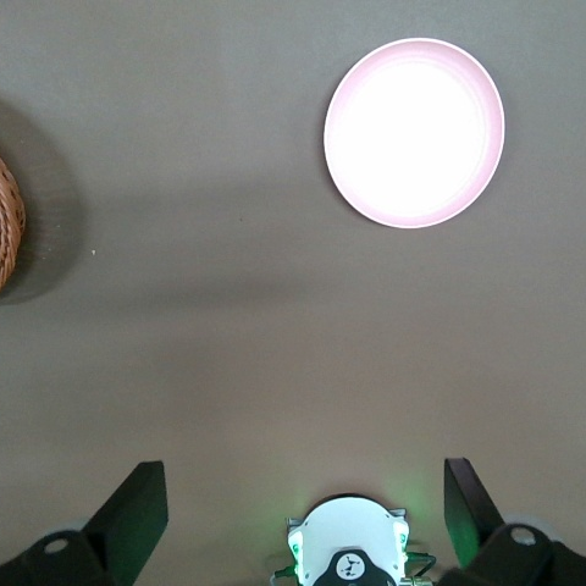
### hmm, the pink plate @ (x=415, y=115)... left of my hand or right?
Right.

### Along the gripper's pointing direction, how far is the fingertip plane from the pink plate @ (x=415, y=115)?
0.376 m.

